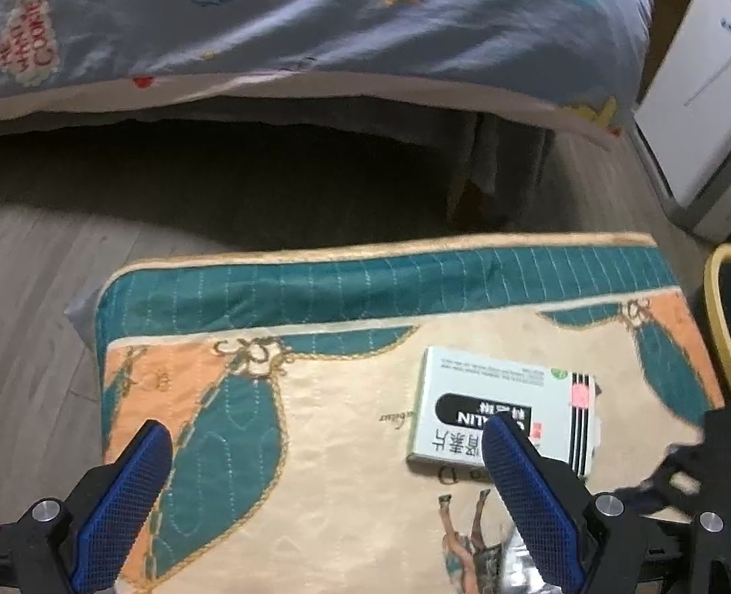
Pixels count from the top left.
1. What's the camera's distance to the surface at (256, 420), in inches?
Around 9.3 in.
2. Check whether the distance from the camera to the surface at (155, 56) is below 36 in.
Yes.
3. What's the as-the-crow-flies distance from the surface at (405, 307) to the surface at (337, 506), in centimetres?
It comes to 14.1 cm.
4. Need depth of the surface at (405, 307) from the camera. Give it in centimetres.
Around 28.9 cm.
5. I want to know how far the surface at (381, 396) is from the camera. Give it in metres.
It's roughly 0.257 m from the lens.
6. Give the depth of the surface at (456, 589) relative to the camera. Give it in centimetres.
Close to 19.8 cm.
